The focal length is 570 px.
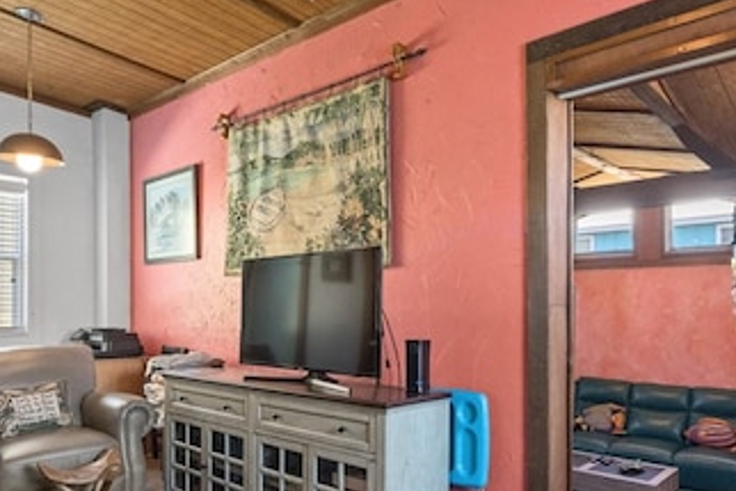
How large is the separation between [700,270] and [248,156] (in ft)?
12.6

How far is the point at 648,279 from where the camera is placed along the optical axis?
5.24 m

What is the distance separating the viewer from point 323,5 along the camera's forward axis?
141 inches

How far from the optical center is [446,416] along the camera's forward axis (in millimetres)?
2626

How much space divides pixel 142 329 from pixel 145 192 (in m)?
1.22

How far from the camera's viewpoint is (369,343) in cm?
264

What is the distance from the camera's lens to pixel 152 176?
16.5 feet

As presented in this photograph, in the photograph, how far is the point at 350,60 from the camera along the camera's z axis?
3.50m

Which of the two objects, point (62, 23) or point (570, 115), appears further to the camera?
point (62, 23)

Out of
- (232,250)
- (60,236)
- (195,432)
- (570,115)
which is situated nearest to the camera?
(570,115)

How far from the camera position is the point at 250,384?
9.41 feet

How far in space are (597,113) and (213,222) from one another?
282cm

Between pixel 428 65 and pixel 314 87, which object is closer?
pixel 428 65

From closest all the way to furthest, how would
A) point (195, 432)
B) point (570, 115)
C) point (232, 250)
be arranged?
point (570, 115) < point (195, 432) < point (232, 250)

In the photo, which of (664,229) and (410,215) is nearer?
(410,215)

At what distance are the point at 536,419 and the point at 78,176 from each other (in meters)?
4.50

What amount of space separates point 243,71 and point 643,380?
4239mm

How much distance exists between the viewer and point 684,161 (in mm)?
5281

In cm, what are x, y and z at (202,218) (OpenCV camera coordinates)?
(-131, -20, 451)

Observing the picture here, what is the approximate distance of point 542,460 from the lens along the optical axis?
97.4 inches

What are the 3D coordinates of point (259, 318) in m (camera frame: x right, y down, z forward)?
(-0.63, 0.43, 3.26)

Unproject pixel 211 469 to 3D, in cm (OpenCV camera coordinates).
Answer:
(-88, 127, 309)

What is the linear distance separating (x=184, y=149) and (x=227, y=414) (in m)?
2.52
